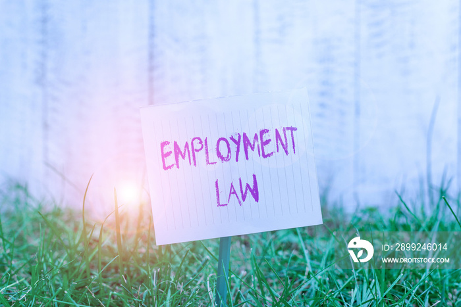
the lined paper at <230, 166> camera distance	15.3 in
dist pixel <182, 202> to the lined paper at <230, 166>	2.1 in
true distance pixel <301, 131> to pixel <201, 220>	4.6 in
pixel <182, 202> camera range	15.2 in
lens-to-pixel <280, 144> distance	15.3 in
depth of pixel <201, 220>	15.2 in
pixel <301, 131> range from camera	15.4 in
